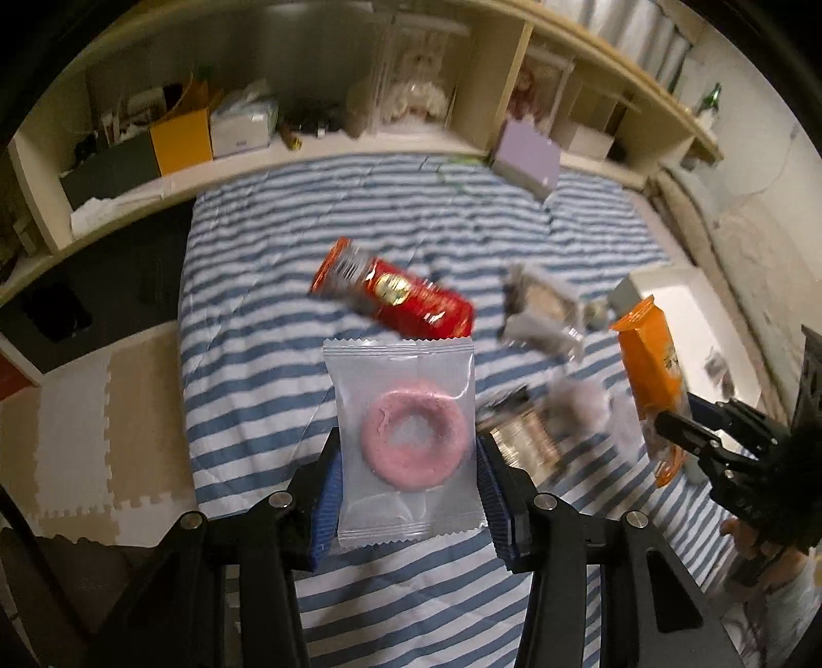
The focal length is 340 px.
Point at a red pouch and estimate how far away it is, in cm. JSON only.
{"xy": [400, 300], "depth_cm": 26.4}
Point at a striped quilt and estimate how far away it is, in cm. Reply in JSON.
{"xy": [437, 601], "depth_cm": 18.9}
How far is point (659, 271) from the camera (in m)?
0.402
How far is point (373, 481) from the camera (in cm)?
10.6
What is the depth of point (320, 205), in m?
0.330
